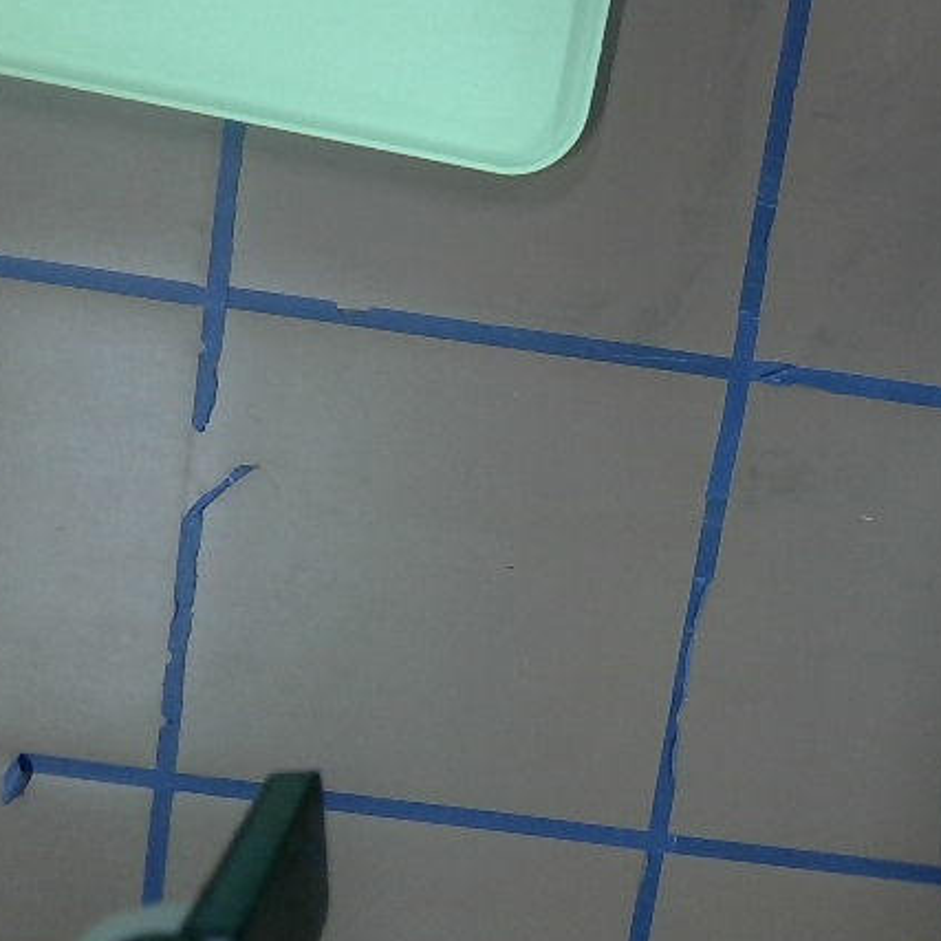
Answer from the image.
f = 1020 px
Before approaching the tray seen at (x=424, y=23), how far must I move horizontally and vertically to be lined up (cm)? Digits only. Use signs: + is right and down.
[-7.1, -20.2]
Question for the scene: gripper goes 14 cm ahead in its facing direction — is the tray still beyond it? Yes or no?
yes
